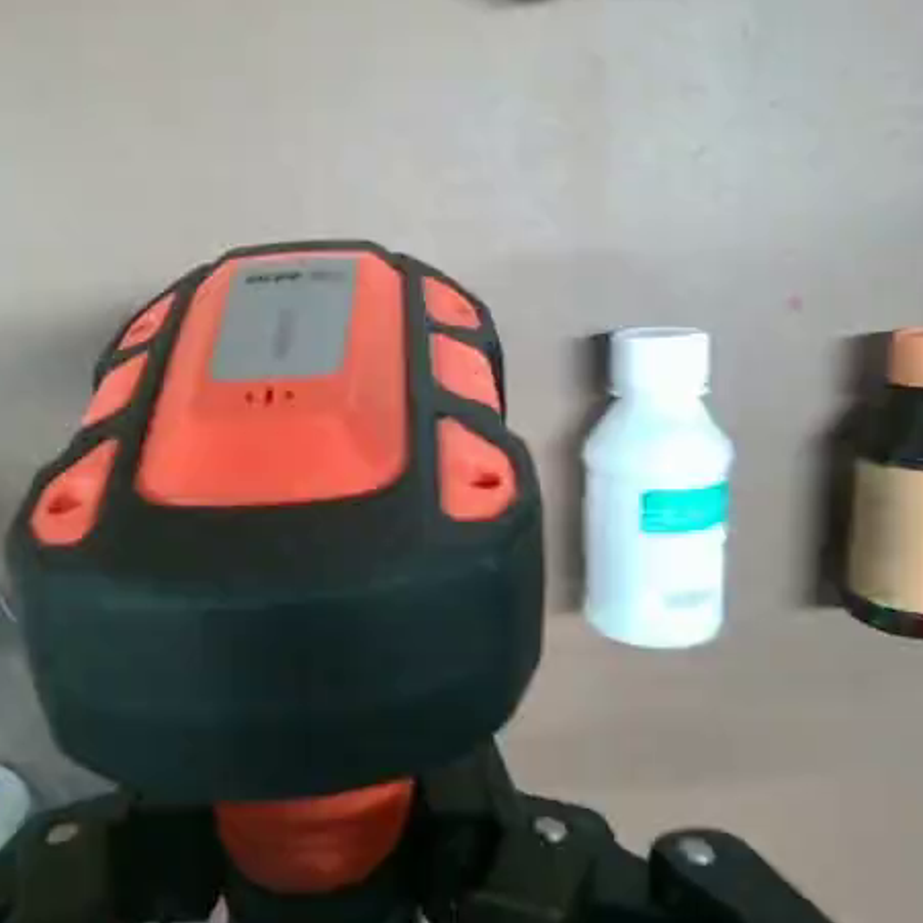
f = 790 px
**Would a student be correct in claiming the camera is closer to the scanner than to the white bottle near (660, 506)?**
yes

**Looking from the camera, should the label 'the scanner is on the right of the white bottle near (660, 506)' be rejected?**
yes

**Panning which way, left or right, would be sensible if you want the white bottle near (660, 506) centred in the shot?**
right

**If I flick the scanner sideways toward whichever left-or-right border of the image is closest, does it go right or left?**
left

**Moving straight at a fixed speed, which of the white bottle near (660, 506) or the scanner would take the camera more seconds to touch?**
the white bottle

